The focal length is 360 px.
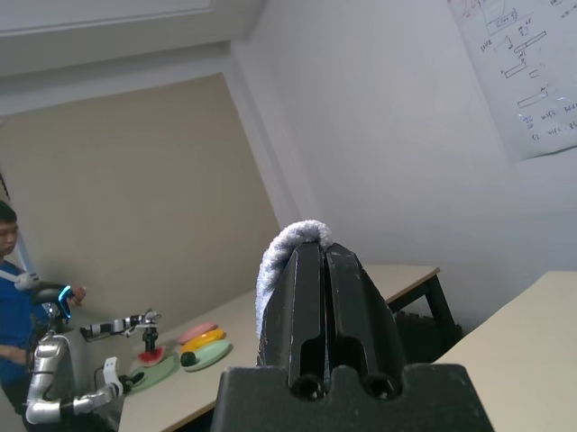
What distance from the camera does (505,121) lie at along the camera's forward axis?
1213mm

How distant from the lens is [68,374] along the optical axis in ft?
3.768

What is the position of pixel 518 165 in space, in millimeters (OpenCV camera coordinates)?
(820, -181, 1227)

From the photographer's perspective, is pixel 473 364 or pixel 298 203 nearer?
pixel 473 364

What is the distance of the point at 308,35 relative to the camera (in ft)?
6.067

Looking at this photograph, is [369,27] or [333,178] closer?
[369,27]

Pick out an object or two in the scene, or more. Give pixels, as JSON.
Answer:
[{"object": "person", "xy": [14, 306]}]

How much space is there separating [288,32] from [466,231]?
1.403 metres

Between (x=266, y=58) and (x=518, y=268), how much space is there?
5.940 ft

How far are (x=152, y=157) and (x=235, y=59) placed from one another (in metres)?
0.870

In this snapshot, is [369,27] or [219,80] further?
[219,80]

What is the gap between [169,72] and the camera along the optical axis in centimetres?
217.0

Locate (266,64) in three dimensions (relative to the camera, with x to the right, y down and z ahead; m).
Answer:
(-0.110, -0.983, 2.277)

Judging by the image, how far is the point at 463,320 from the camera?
5.480 ft

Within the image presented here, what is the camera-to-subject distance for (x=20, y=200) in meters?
1.718

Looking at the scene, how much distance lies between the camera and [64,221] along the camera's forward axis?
1.783 meters

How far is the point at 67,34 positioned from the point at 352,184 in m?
1.604

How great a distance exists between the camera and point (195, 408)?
906 millimetres
